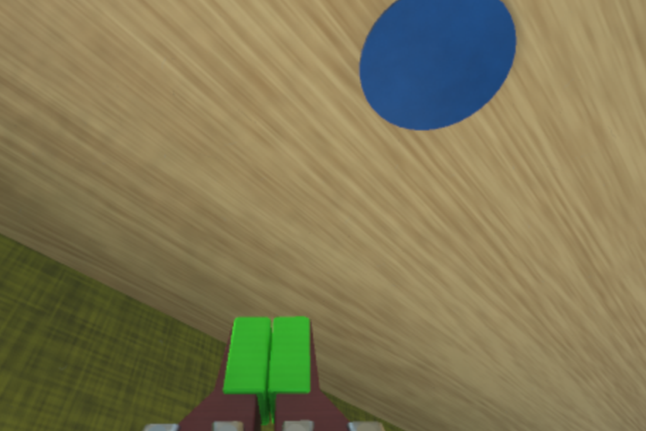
Along the tool axis, the coaster @ (437, 56) sits beyond the tool tip by 0.19 m.
When the spot at pixel (36, 223) and the spot at pixel (550, 125) are compared by distance to the fingertips, the closer is the spot at pixel (550, 125).
For alignment with the coaster @ (437, 56), the direction of travel is right.
